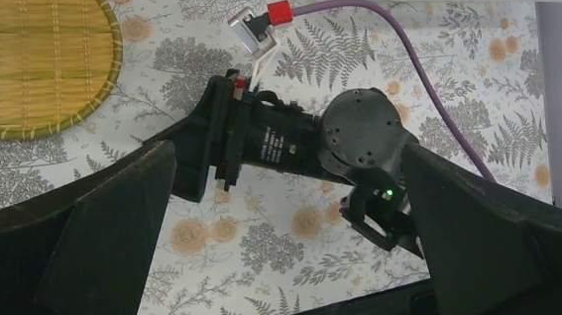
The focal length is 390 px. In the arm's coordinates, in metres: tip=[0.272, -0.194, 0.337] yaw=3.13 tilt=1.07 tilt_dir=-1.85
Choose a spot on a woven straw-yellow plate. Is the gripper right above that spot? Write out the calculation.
Woven straw-yellow plate: pixel (52, 34)
Going straight down, the gripper lands at: (191, 153)
Gap right in the image: about -0.118 m
Gap up in the image: about 0.118 m
Image right, in the arm's axes = (cos(yaw), sin(yaw)) = (cos(3.13), sin(3.13)) = (-1.000, 0.012)
Image up, in the arm's axes = (-sin(yaw), cos(yaw)) = (-0.012, -1.000)
Move = gap right * image right + gap up * image up = -0.118 * (-1.000, 0.012) + 0.118 * (-0.012, -1.000) = (0.117, -0.119) m
Target = tip + move = (0.272, -0.194) + (0.117, -0.119) = (0.389, -0.313) m
Length of the move = sqrt(0.117^2 + (-0.119)^2) = 0.167 m
Lined up (within 0.02 m)? 0.167 >= 0.02, so no
